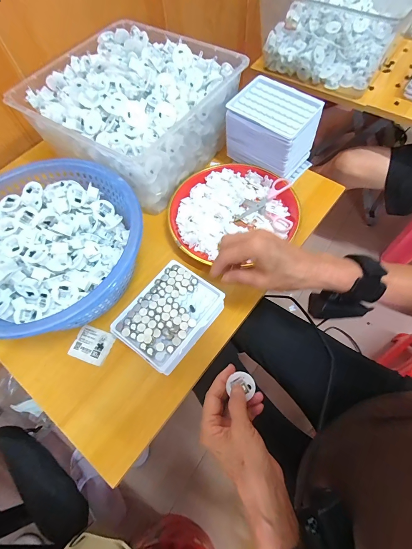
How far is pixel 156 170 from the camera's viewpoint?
0.433 metres

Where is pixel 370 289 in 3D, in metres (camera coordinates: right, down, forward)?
(0.180, 0.017, 0.302)

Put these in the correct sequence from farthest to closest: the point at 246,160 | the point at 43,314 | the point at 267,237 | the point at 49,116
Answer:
the point at 246,160, the point at 49,116, the point at 43,314, the point at 267,237

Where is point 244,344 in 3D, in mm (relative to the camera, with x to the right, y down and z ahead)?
(65, 119, 459)

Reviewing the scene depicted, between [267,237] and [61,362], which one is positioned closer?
[267,237]

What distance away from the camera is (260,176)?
1.697 ft

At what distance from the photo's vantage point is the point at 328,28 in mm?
646

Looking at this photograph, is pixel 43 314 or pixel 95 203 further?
pixel 95 203

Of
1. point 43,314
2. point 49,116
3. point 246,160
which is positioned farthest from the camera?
point 246,160

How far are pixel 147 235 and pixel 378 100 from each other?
0.586 metres

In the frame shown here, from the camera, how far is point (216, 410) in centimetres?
29.5

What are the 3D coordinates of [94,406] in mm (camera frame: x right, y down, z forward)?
(-146, 175, 361)

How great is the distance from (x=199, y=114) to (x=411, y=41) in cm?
65.6

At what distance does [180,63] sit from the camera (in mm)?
485

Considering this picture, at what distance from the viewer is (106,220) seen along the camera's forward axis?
1.501 ft

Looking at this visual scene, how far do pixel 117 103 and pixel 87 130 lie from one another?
61 mm

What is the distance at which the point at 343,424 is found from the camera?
0.353 meters

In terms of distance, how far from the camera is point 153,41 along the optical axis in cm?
53.5

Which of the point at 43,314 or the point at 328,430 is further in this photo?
the point at 43,314

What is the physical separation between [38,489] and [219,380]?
19.09 inches

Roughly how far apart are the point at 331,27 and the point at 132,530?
1243 mm

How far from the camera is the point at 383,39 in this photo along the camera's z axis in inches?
25.59

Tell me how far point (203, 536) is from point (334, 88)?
1.089 meters
